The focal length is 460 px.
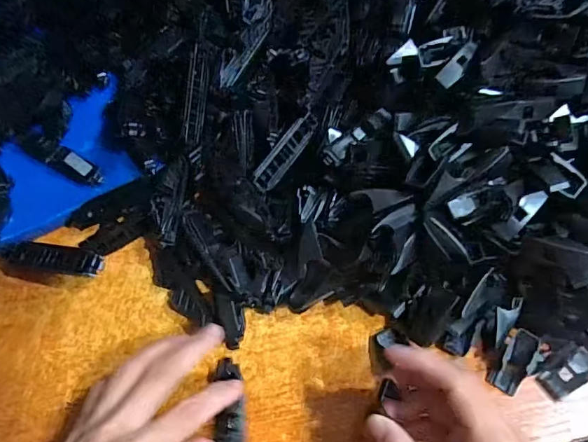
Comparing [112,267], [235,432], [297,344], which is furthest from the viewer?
[112,267]

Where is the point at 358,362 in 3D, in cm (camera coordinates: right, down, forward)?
(4.4, 9.6, 31.0)

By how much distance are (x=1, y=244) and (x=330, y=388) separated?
26.1cm

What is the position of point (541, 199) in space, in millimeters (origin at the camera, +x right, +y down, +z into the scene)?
(163, -14, 304)

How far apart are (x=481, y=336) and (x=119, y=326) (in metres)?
0.254

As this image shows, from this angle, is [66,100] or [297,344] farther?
[66,100]

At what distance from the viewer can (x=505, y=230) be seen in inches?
12.13

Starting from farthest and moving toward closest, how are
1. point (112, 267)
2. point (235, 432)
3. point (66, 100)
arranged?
1. point (66, 100)
2. point (112, 267)
3. point (235, 432)

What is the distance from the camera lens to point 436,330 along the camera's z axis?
0.291 m

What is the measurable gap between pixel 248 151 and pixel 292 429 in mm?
198

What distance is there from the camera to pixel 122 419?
240 mm

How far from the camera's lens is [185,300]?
1.063ft

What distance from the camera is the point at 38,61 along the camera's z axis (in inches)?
16.17

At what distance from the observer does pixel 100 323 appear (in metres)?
0.327

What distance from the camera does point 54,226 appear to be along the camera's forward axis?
363 mm

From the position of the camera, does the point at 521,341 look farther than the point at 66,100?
No

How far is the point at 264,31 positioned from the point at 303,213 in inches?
6.23

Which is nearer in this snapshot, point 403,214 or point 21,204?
point 403,214

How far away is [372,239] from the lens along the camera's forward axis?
0.292 metres

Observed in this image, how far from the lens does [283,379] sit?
1.005 feet

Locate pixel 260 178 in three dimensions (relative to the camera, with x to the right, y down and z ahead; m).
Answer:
(-0.025, -0.031, 0.341)

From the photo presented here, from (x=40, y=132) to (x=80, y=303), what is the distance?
0.499ft

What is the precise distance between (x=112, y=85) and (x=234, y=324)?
25.0 centimetres
